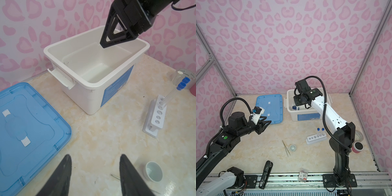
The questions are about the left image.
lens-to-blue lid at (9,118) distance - 15 inches
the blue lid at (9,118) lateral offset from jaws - 11 inches left
